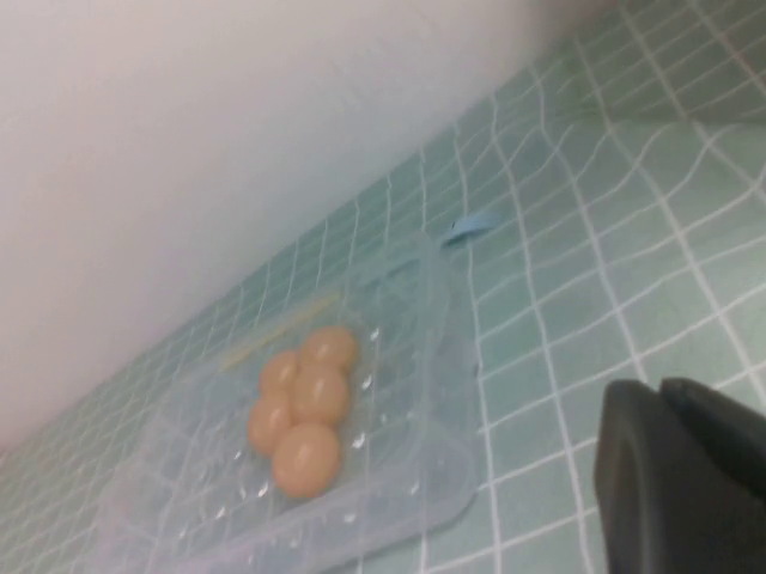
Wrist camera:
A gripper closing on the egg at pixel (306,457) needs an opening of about 5 cm.
